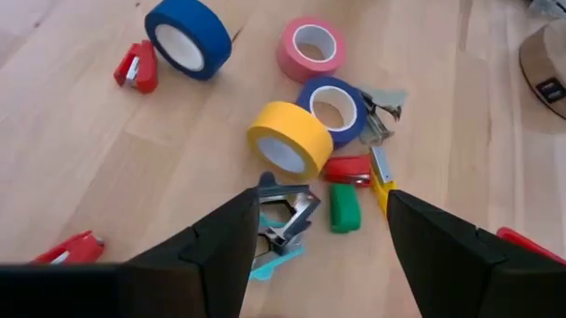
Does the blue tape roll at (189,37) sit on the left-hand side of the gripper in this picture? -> Yes
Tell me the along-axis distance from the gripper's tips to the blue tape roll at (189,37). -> Roughly 0.130 m ahead of the tips.
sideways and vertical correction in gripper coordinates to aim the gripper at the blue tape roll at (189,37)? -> Move 0.086 m left and 0.055 m up.
